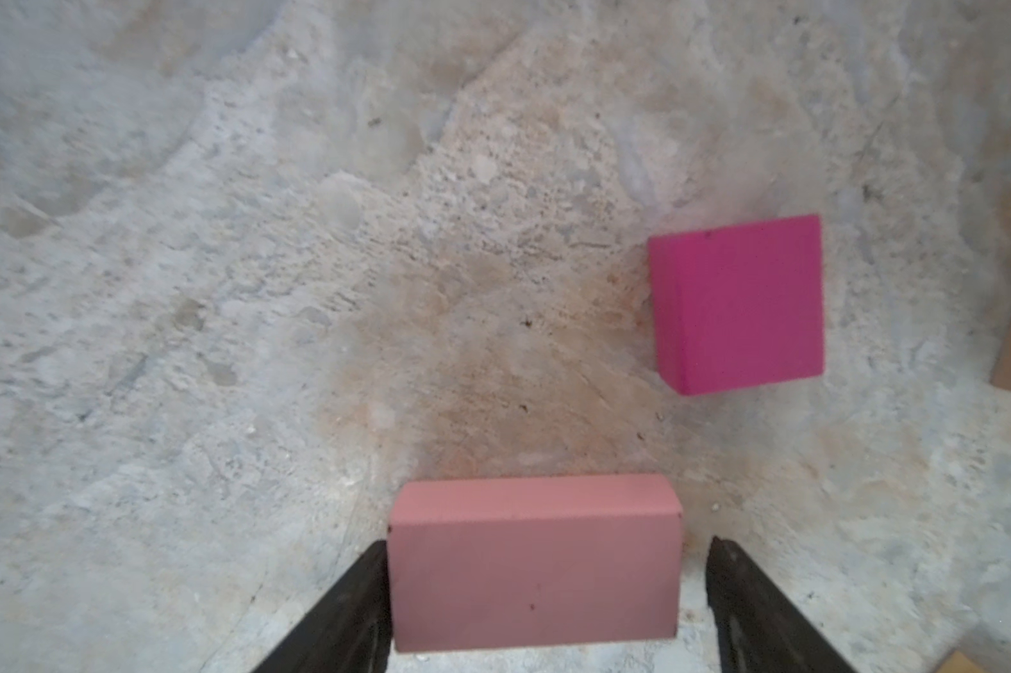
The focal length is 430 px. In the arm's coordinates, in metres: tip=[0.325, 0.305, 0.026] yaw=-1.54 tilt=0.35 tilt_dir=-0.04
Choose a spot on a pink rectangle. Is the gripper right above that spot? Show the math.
Pink rectangle: at (533, 564)
Spot straight below the gripper: (546, 567)
Gap right in the image ~ -0.003 m
Gap up in the image ~ 0.005 m
Image right, in the arm's axes = (cos(yaw), sin(yaw)) = (cos(-1.54), sin(-1.54)) = (0.031, -1.000)
Image up, in the arm's axes = (-sin(yaw), cos(yaw)) = (1.000, 0.031)
Move = gap right * image right + gap up * image up = -0.003 * (0.031, -1.000) + 0.005 * (1.000, 0.031) = (0.005, 0.003) m
Target = tip + move = (0.325, 0.305) + (0.005, 0.003) = (0.330, 0.308) m
Length of the move = sqrt(0.005**2 + 0.003**2) = 0.006 m
Lined up (within 0.02 m)? 0.006 < 0.02, so yes
